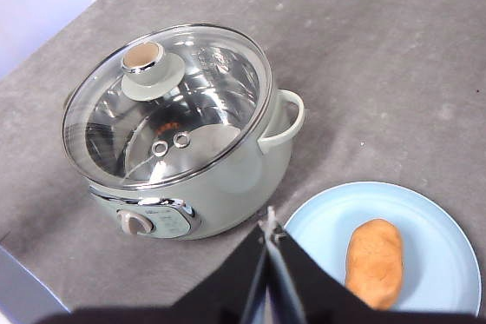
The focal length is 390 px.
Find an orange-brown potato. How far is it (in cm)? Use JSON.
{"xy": [375, 253], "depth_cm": 36.3}
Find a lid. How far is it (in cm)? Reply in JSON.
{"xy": [178, 96], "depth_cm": 53.2}
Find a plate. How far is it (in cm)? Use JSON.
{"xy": [442, 281], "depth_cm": 38.6}
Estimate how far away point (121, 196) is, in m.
0.385
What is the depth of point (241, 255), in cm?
10.3
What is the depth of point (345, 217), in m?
0.444
